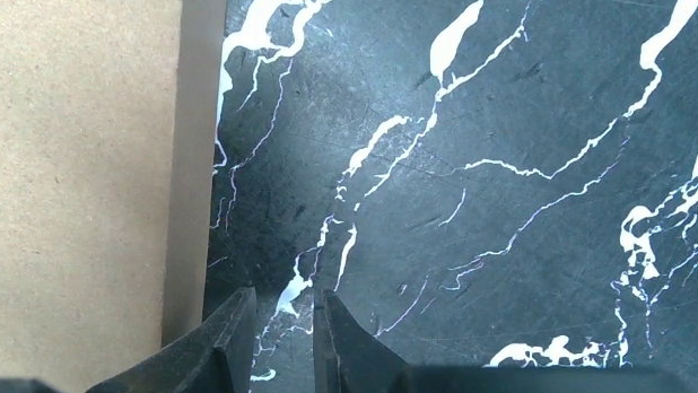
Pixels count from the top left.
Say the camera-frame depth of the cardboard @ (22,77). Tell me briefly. 149 millimeters, roughly.
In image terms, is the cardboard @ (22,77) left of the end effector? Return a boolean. True
